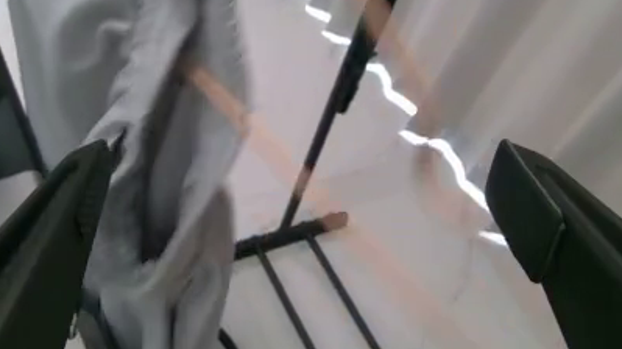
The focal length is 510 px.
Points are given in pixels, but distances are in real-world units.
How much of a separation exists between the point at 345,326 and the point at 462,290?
1.149 feet

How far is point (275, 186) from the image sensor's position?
139.1cm

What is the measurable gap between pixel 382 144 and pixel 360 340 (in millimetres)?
663

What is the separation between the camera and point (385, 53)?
1784 mm

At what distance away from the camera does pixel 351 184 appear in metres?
1.473

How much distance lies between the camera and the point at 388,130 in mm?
1667

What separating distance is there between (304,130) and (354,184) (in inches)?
9.38

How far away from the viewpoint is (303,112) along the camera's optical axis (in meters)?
1.613

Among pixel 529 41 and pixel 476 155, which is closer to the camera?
pixel 529 41

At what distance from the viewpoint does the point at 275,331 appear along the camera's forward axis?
3.671 ft

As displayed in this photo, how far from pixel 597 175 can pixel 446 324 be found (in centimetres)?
50.6

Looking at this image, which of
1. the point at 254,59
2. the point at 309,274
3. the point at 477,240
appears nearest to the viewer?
the point at 309,274

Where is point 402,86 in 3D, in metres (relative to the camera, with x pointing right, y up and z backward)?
(0.308, 0.302, -1.764)

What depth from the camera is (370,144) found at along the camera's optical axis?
1.601m

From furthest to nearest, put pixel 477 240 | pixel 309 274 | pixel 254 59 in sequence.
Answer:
pixel 254 59 → pixel 477 240 → pixel 309 274

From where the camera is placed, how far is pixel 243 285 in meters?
1.169

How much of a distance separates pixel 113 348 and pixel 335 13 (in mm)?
1715

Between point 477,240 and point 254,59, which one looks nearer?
point 477,240

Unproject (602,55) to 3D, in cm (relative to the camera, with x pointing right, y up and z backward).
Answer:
(64.2, 26.5, -117.4)

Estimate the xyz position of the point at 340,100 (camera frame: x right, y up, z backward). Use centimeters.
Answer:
(5.1, 13.5, -93.0)

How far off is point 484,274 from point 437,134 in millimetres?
476

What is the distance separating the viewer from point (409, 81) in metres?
1.730

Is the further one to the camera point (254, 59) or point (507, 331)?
point (254, 59)
